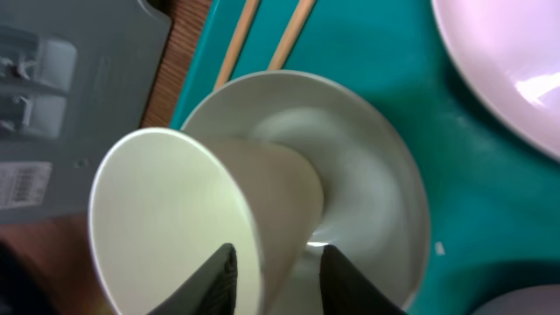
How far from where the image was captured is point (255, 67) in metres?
0.17

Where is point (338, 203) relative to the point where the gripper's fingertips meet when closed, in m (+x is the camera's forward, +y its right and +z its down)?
(0.057, 0.033, -0.010)

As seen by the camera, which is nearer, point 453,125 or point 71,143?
point 453,125

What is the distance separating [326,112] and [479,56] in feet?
0.22

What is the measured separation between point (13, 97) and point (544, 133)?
244 millimetres

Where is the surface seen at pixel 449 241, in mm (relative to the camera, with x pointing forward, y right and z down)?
(135, 82, 41)

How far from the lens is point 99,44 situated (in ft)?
0.55

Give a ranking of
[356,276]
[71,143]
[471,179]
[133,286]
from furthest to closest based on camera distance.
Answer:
[71,143], [471,179], [133,286], [356,276]

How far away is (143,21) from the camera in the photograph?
0.18m

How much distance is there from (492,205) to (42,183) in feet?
0.83

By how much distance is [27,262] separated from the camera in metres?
0.32

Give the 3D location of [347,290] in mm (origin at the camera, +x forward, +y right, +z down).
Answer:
(64, 16, 30)

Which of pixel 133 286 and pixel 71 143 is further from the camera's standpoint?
pixel 71 143

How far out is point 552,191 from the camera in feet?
0.39

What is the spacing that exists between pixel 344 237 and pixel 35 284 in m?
0.35

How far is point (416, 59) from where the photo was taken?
134 mm

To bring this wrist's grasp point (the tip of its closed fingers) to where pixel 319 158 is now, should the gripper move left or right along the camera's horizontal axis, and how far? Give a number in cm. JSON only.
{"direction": "right", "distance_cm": 2.3}

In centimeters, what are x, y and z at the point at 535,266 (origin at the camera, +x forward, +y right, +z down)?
(12.2, 11.2, 4.8)

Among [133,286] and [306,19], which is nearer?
[133,286]

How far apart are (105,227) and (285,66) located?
0.12m

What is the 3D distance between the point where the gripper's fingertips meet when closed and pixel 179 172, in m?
0.05

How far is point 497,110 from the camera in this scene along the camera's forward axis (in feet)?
0.35

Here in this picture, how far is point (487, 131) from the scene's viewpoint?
12.5 centimetres

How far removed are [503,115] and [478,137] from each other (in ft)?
0.07

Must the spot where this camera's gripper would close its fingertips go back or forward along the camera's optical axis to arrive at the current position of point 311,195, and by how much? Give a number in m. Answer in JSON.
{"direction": "forward", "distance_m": 0.040}

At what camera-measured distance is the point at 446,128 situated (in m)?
0.13

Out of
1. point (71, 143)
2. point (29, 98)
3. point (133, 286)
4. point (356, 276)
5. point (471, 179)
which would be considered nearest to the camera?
point (356, 276)
